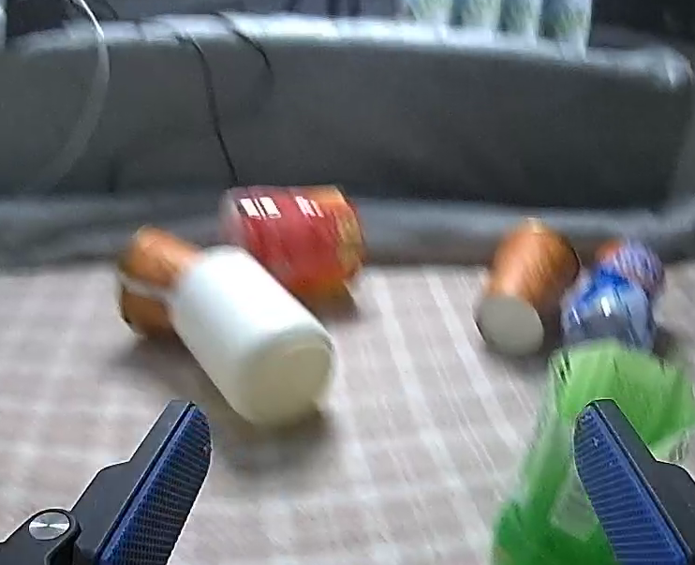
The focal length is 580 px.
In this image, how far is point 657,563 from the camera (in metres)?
0.07

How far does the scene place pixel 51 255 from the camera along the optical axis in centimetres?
46.1

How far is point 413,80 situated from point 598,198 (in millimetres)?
243

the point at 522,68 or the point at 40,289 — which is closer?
the point at 40,289

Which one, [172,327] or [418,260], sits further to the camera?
[418,260]

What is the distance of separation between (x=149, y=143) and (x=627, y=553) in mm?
488

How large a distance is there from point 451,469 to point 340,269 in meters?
0.18

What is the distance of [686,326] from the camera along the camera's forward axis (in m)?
0.44

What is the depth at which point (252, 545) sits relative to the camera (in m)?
0.26

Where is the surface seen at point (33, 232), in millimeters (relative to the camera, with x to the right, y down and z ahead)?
(-279, -41, 456)

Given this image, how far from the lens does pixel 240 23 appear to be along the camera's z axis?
0.47 m

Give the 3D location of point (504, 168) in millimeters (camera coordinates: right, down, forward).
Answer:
(152, -111, 539)

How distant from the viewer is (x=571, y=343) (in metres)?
0.37

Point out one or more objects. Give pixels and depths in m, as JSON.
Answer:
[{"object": "brown cup", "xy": [522, 284], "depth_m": 0.388}, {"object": "white cup", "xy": [255, 345], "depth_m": 0.298}, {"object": "green cup", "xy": [553, 555], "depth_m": 0.201}, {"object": "red cup", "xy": [302, 237], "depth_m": 0.409}]

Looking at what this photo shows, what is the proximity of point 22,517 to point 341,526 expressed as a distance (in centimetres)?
16.7

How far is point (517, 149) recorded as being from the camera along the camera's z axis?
1.743 feet

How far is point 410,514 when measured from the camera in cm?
27.7

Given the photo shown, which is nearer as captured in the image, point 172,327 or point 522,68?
point 172,327
